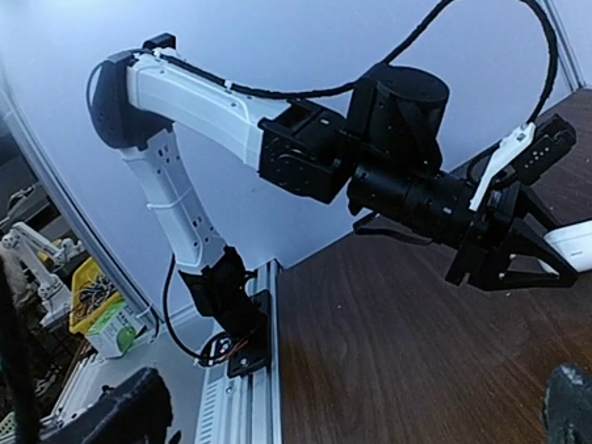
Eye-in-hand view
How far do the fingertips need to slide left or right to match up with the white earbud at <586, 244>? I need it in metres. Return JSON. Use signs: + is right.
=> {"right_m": 0.185}
